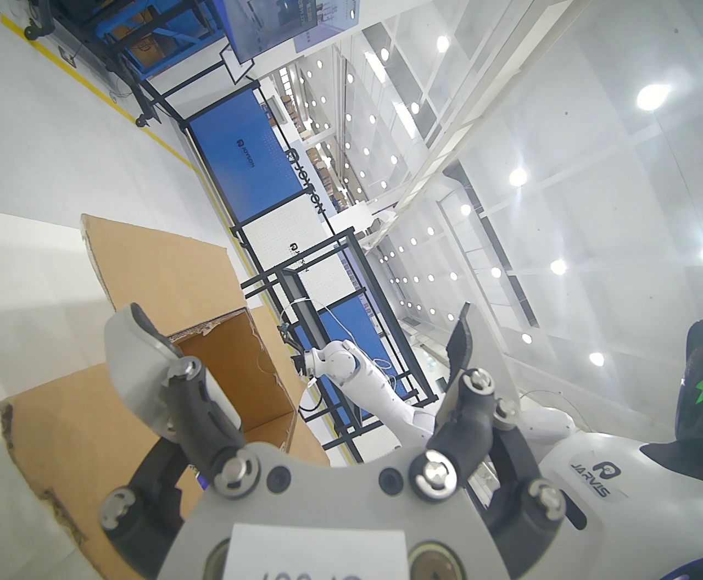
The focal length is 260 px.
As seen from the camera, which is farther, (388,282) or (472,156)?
(388,282)

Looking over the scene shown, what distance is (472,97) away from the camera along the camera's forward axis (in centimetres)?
387.9

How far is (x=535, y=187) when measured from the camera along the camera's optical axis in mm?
4249

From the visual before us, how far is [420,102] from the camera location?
4644 millimetres

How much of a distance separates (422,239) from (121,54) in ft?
20.339

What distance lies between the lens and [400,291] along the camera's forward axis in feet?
22.852

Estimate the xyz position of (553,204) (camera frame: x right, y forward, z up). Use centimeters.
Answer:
(358.1, 414.5, 148.4)

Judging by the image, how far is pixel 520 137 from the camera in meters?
4.118

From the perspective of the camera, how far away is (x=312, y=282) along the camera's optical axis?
10.729 ft

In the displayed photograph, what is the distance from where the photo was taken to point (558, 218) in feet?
13.682

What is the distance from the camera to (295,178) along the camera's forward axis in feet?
10.403

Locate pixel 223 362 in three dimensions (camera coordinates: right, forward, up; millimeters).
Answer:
(-212, 491, -128)

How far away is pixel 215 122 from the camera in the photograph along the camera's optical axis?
3.203 m

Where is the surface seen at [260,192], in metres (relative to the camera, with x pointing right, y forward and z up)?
(-0.934, 3.204, 1.256)

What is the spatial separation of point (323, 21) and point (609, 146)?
4066 mm

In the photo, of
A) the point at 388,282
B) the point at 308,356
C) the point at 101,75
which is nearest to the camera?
the point at 308,356

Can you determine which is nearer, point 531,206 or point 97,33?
point 97,33

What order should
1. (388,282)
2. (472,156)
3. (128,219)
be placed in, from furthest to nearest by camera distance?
1. (388,282)
2. (472,156)
3. (128,219)

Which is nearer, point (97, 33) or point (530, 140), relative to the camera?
point (97, 33)

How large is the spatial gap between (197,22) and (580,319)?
21.795 feet

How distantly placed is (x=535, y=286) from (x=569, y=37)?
3.784m

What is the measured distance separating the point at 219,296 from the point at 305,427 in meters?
0.300

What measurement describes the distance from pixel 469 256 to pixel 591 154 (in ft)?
8.778
